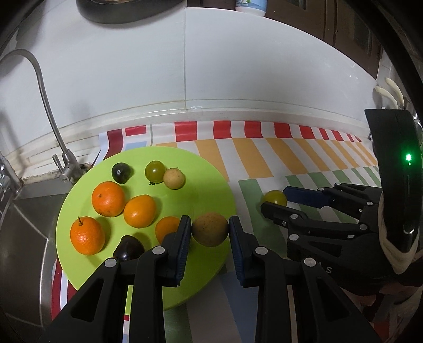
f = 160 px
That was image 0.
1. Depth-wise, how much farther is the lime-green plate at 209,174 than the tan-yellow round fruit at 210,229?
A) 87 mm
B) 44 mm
A) 87 mm
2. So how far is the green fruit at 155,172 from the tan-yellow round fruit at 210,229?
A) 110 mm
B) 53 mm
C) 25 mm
A) 110 mm
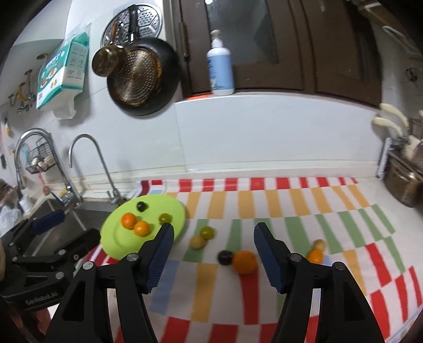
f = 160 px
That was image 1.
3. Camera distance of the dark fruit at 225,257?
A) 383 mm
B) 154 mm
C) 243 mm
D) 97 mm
C) 243 mm
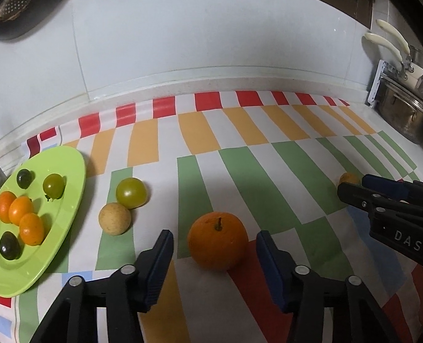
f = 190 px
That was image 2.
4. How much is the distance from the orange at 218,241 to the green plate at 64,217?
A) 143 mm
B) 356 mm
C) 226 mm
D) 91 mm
A) 143 mm
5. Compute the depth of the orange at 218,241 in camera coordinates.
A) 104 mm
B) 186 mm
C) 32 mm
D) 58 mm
A) 104 mm
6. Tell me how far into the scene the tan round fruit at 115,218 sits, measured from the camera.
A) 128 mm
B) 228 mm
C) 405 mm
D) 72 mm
A) 128 mm
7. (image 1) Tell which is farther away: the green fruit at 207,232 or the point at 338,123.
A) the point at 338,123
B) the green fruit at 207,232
A) the point at 338,123
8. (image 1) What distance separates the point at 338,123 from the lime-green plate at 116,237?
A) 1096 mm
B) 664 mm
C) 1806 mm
B) 664 mm
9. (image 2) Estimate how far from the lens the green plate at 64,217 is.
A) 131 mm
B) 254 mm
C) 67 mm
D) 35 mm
A) 131 mm
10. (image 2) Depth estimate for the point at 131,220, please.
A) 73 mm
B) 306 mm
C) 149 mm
C) 149 mm
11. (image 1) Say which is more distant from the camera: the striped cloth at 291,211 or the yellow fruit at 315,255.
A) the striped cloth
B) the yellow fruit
A) the striped cloth
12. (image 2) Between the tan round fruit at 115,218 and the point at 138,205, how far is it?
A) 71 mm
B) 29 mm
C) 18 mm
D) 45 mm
B) 29 mm
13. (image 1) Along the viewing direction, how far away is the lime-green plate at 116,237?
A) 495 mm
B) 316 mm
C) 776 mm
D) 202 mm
B) 316 mm
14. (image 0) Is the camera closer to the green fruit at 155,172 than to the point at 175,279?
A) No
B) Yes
A) No
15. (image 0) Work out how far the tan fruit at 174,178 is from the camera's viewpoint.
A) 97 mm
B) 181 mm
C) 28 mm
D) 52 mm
B) 181 mm
